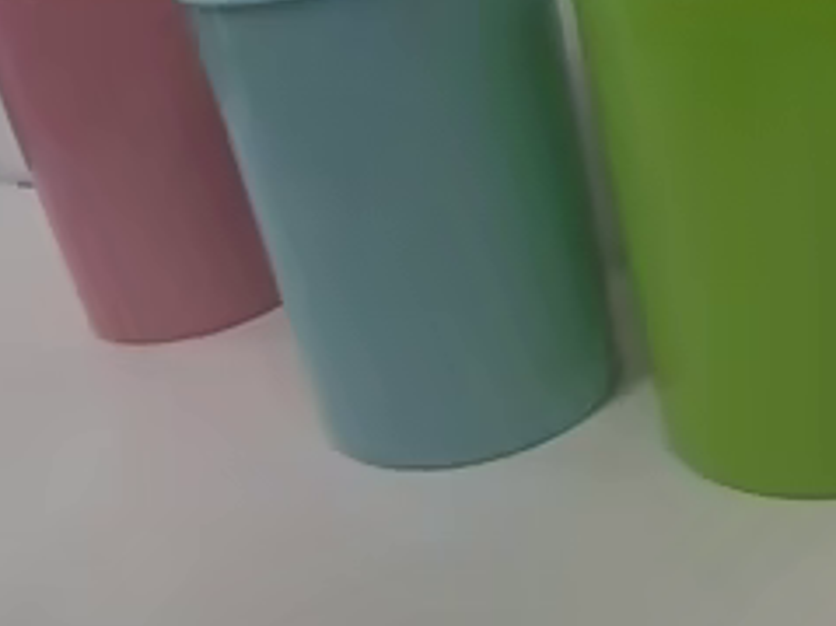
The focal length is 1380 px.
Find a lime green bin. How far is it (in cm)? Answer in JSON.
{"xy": [792, 117], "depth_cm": 47.4}
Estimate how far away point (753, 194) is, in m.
0.490
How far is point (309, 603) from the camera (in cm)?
54.6
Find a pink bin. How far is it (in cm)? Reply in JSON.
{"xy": [117, 117], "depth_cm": 75.3}
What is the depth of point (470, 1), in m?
0.545
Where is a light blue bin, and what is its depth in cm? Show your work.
Location: (407, 148)
Edge pixels: (268, 236), (575, 141)
Size in pixels = √((575 - 268)² + (236 - 141)²) = 321 px
True size ≈ 14.0 cm
Distance from the camera = focal length × true size / size in pixels = 1380 × 14.0 / 321 = 60.2 cm
